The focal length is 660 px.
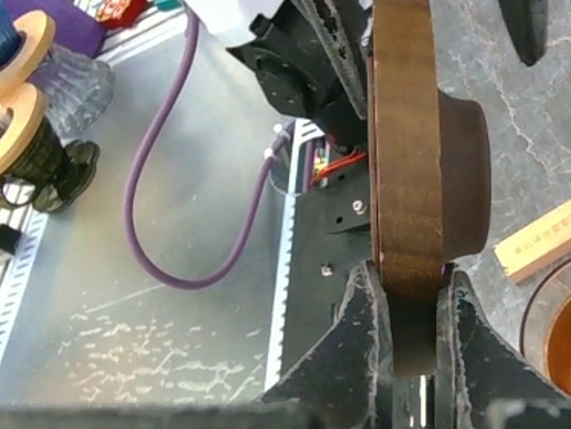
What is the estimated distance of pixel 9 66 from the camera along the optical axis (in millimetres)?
777

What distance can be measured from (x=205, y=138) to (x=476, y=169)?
0.556 meters

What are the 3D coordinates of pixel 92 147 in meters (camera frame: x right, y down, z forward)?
(-0.208, -0.075, 0.800)

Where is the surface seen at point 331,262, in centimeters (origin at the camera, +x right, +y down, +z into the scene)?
(3.6, 3.6, 50.0)

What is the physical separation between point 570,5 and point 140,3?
0.622 meters

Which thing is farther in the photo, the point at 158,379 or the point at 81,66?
the point at 81,66

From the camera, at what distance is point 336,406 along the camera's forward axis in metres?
0.075

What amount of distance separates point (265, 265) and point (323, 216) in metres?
0.064

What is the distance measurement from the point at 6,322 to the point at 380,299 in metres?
0.697

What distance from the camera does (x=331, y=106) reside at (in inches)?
19.10

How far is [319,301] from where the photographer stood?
491mm

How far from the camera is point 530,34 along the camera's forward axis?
0.524 feet

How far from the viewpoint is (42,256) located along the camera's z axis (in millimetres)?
768

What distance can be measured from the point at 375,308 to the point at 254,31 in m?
0.343

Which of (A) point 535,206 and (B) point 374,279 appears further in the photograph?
(A) point 535,206

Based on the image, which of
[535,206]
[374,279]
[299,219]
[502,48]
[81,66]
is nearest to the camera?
[374,279]

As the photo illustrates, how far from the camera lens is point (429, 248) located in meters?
0.124

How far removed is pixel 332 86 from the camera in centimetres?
46.1

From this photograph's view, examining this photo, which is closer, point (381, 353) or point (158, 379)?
point (381, 353)

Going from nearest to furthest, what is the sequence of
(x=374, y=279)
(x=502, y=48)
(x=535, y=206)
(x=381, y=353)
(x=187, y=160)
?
1. (x=381, y=353)
2. (x=374, y=279)
3. (x=535, y=206)
4. (x=502, y=48)
5. (x=187, y=160)

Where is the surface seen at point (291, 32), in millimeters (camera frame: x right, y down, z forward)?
(6, -117, 434)

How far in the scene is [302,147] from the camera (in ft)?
1.945

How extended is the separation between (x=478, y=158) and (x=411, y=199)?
4.0 cm
